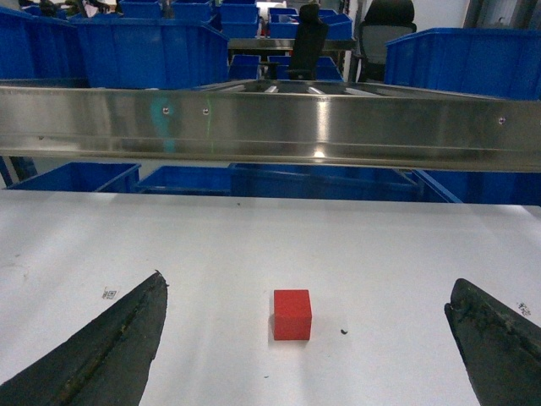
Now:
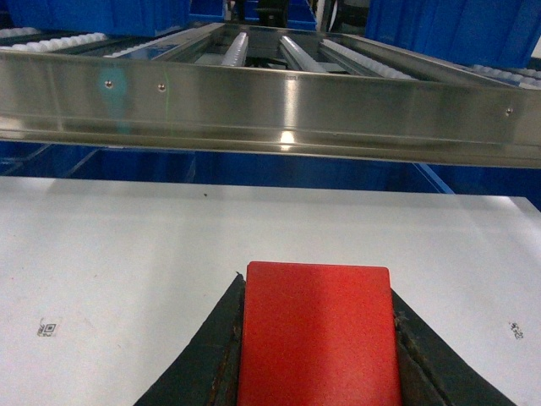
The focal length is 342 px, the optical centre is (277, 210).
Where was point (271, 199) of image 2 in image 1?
[295, 207]
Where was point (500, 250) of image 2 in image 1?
[512, 247]
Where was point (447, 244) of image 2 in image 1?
[458, 242]
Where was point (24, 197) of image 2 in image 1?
[93, 206]
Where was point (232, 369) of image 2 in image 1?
on the gripper
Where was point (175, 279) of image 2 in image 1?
[211, 263]
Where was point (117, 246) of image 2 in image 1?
[164, 240]
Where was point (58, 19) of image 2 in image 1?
[124, 80]
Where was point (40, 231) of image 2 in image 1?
[104, 229]
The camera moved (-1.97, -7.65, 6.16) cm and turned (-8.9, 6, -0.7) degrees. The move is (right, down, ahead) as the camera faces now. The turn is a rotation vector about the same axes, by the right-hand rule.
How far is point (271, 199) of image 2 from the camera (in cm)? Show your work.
Match in image 1: (295, 207)
Lens distortion: small
With the camera's turn undone = (295, 207) rotated by (8.9, -6, 0.7) degrees = (259, 153)
Disparity in y = 153 - 199 = -46 px
Pixels from centre = 153 - 210 = -57 px
Depth = (focal length × move down - pixels from centre × move ahead) / disparity = (342 × (-7.65) - (-57) × 6.16) / (-46) = (-2616.3 - (-351.12)) / (-46) = -2265.18 / (-46) = 49.2 cm
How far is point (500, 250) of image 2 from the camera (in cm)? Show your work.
Match in image 1: (512, 247)
Lens distortion: small
With the camera's turn undone = (512, 247) rotated by (8.9, -6, 0.7) degrees = (462, 196)
Disparity in y = 196 - 250 = -54 px
Pixels from centre = 196 - 210 = -14 px
Depth = (focal length × move down - pixels from centre × move ahead) / disparity = (342 × (-7.65) - (-14) × 6.16) / (-54) = (-2616.3 - (-86.24)) / (-54) = -2530.06 / (-54) = 46.9 cm
